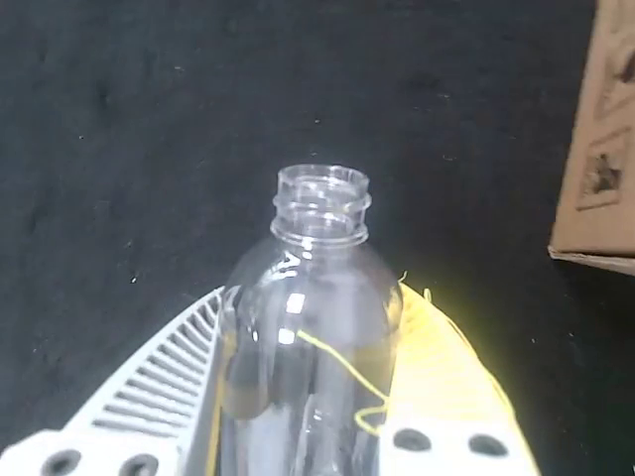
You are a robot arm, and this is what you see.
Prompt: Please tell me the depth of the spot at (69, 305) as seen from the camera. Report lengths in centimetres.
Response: 17.6 cm from the camera.

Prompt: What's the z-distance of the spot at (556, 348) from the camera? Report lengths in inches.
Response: Close to 6.4 in.

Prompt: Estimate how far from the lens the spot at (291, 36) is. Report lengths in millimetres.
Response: 176 mm or so.

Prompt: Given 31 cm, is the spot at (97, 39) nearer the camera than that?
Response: yes

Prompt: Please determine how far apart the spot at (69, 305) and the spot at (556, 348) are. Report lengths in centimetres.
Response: About 18.3 cm, straight-line.

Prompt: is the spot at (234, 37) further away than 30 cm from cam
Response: no

